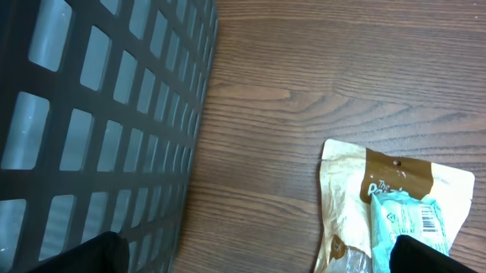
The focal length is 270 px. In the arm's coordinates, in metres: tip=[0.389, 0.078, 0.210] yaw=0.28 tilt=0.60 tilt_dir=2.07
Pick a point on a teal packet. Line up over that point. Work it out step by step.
Teal packet: pixel (405, 215)
Spot straight below the gripper: (280, 206)
Error right in the picture ~ 0.117 m
Error up in the picture ~ -0.003 m
Picture right, in the arm's axes = (cos(yaw), sin(yaw)) = (cos(0.28), sin(0.28)) = (0.961, 0.276)
Picture up, in the arm's axes = (-sin(yaw), cos(yaw)) = (-0.276, 0.961)
Move = error right * picture right + error up * picture up = 0.117 * (0.961, 0.276) + (-0.003) * (-0.276, 0.961) = (0.113, 0.029) m
Target = tip + move = (0.389, 0.078) + (0.113, 0.029) = (0.502, 0.107) m
Distance to move = sqrt(0.113**2 + 0.029**2) = 0.117 m
Lined up to begin with (within 0.02 m)? 0.117 >= 0.02, so no
